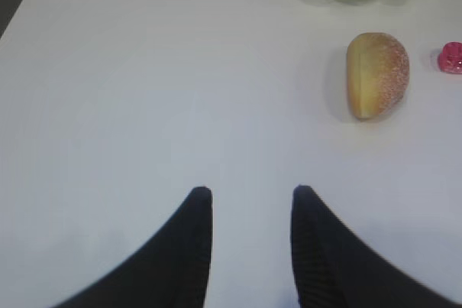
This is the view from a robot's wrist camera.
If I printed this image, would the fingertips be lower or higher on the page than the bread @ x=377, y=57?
Lower.
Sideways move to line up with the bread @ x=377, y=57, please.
13.1 cm right.
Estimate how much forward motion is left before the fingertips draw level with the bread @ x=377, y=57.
28.0 cm.
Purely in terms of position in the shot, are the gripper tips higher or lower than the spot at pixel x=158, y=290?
Higher.
